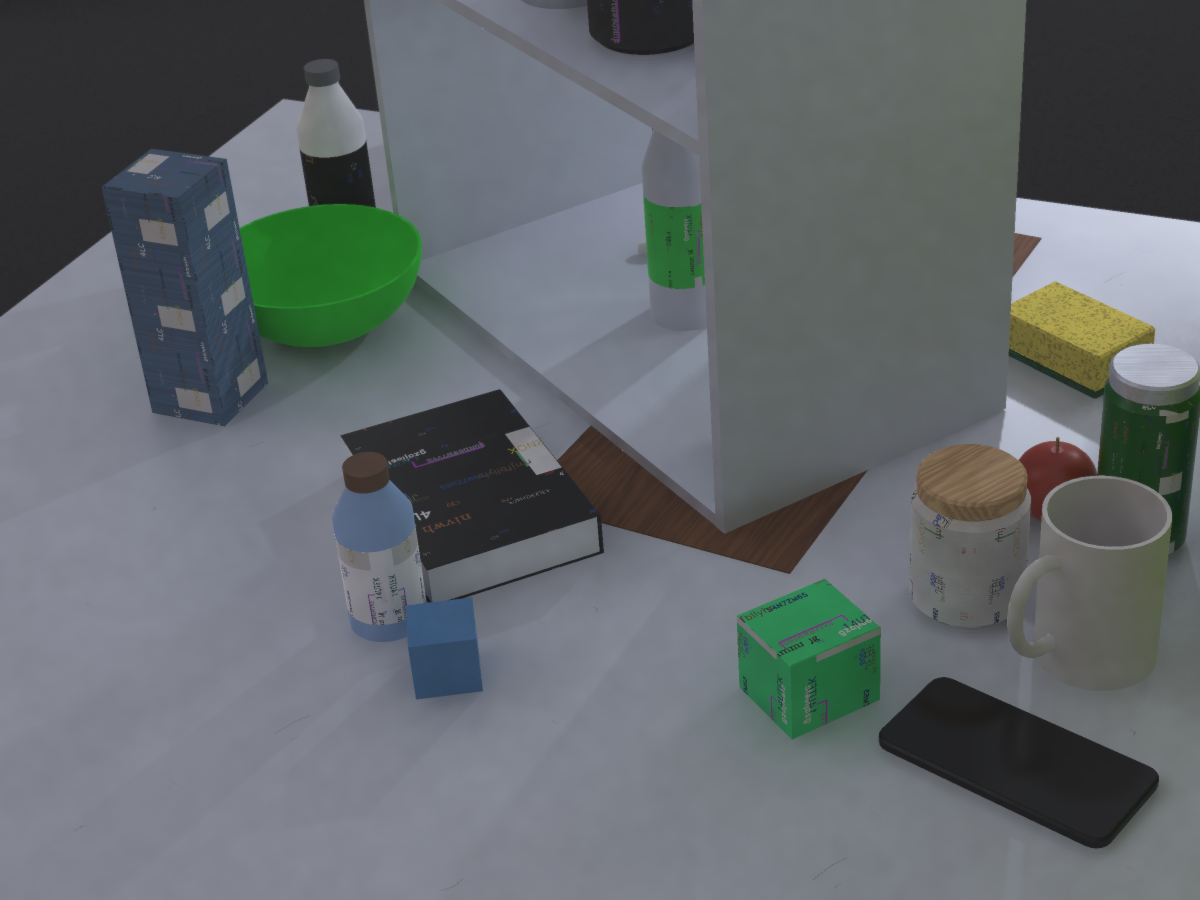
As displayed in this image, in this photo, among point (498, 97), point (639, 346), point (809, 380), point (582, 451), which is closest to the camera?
point (809, 380)

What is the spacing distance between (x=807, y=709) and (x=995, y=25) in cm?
48.8

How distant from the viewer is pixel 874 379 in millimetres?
1504

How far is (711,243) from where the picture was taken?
135.9cm

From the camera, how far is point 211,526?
1544 millimetres

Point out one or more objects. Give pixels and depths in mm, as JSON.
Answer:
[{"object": "jar", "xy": [1153, 425], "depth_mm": 1365}, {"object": "phone", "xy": [1020, 761], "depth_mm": 1263}]

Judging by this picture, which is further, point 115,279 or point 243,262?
point 115,279

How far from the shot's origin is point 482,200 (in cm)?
185.1

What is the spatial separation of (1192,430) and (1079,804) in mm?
291

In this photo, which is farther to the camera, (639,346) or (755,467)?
(639,346)

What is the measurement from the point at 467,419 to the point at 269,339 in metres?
0.242

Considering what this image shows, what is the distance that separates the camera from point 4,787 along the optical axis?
4.326 feet

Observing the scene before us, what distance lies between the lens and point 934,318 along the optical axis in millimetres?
1510

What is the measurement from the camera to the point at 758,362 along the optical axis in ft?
4.695

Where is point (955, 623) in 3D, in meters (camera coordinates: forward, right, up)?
(1.378, 0.238, -0.116)

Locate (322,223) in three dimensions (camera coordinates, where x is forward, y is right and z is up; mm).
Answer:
(1832, -247, 201)

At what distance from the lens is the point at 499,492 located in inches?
58.88

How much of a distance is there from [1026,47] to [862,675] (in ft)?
10.474
